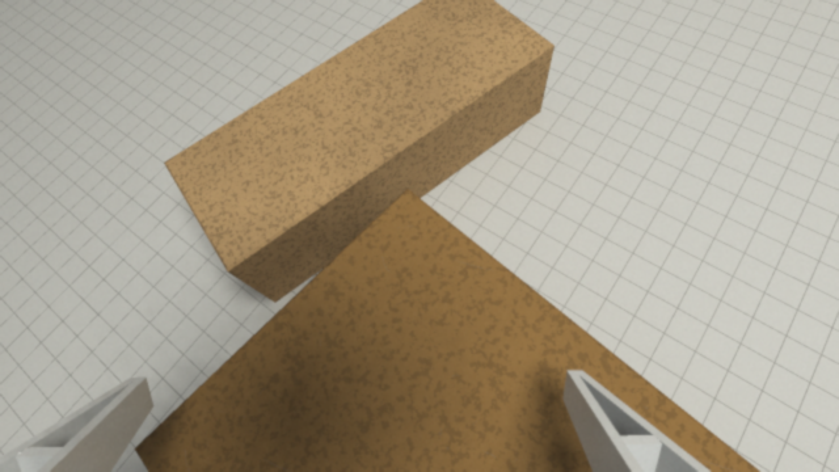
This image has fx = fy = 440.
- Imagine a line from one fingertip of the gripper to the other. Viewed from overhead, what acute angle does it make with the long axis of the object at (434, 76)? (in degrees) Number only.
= 36
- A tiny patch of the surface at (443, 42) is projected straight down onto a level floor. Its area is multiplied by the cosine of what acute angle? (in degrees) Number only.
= 0
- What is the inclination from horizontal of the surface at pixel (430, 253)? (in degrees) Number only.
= 0
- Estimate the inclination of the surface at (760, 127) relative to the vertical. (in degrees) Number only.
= 90
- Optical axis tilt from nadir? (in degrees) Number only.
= 25
